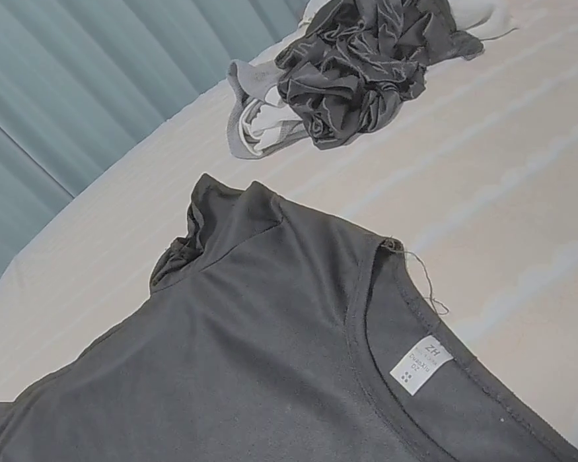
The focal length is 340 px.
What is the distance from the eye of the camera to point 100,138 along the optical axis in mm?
1464

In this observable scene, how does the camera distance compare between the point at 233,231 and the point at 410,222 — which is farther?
the point at 233,231

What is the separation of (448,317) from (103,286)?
457 millimetres

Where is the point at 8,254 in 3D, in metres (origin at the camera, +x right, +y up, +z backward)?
(-1.539, -0.048, -1.529)

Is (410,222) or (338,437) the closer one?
(338,437)

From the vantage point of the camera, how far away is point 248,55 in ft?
4.925

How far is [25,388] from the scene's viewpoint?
34.6 cm

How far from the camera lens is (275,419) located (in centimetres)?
18.5

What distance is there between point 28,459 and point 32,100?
1.583m

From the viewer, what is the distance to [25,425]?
0.293 m

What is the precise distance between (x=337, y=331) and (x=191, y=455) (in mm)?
128

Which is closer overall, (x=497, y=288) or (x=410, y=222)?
(x=497, y=288)

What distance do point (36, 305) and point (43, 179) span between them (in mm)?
1154

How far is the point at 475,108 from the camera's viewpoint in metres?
0.339

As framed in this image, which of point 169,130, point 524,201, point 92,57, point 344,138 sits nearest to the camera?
point 524,201

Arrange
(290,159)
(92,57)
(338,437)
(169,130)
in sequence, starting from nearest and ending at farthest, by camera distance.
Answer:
(338,437)
(290,159)
(169,130)
(92,57)

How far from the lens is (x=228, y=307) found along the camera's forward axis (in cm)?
27.5

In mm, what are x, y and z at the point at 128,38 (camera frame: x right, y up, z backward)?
(-637, 849, -1313)

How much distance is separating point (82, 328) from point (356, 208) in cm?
38.0

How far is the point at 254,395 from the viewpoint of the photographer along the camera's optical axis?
8.01 inches

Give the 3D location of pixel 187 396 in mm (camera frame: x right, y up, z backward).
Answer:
(-74, -121, -226)

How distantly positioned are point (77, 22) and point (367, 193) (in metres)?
1.551

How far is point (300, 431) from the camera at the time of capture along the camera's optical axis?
6.76 inches
